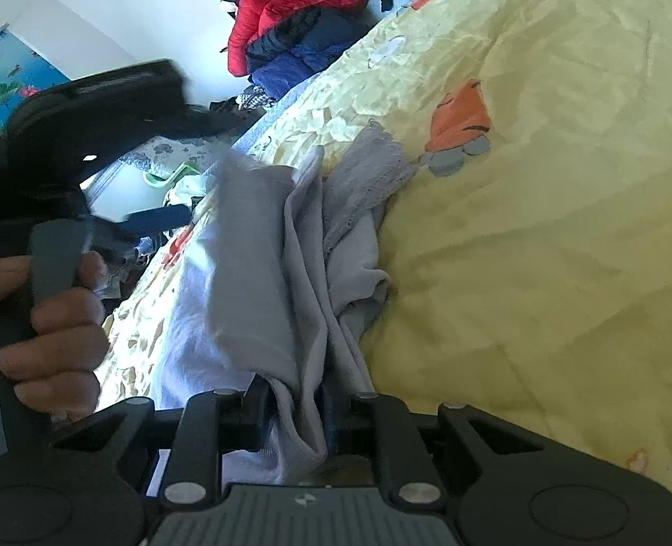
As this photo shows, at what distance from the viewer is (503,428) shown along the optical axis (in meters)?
0.076

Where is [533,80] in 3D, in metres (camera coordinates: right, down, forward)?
(0.109, -0.103, 0.179)

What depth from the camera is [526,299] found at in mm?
118

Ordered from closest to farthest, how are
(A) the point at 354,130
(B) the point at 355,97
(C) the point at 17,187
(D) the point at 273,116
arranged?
(C) the point at 17,187, (A) the point at 354,130, (B) the point at 355,97, (D) the point at 273,116

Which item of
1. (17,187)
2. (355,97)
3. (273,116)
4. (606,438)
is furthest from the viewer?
(273,116)

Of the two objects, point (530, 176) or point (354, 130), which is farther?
point (354, 130)

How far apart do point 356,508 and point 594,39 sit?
237 millimetres

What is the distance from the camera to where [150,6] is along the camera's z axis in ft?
6.467

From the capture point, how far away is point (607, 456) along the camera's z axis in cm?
7.1

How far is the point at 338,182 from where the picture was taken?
0.756ft

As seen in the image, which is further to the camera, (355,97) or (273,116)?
(273,116)

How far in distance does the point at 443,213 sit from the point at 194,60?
2.710 meters

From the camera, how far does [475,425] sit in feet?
0.267

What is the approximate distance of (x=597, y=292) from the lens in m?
0.098

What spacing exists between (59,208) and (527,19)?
0.318 m

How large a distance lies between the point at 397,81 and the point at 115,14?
9.406 ft

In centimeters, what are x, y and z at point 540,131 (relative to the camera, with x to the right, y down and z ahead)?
(9.4, -6.4, 15.6)

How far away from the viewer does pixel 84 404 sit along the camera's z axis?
13.7 centimetres

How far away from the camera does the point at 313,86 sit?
24.07 inches

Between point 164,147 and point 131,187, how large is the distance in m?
0.354

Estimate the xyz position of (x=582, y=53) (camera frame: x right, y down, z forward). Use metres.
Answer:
(0.134, -0.117, 0.159)

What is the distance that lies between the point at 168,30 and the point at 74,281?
2.715 metres

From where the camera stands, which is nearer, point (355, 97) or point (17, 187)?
point (17, 187)
